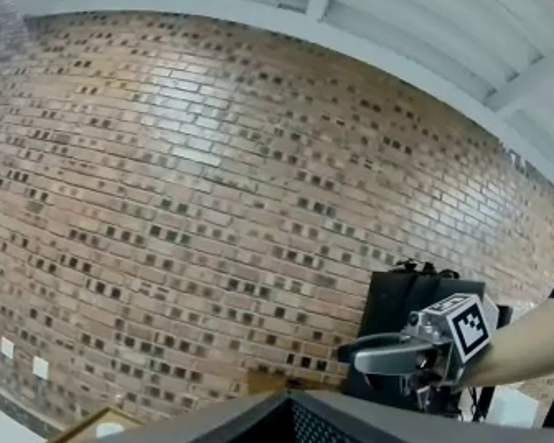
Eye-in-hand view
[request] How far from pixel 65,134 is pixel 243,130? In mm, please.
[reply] 943 mm
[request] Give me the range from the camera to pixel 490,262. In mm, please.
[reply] 1217 mm
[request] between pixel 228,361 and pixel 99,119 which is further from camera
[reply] pixel 99,119
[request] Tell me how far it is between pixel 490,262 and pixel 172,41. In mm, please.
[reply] 2287 mm
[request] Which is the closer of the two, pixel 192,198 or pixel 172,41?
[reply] pixel 192,198
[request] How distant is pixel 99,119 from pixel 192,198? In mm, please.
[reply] 690 mm
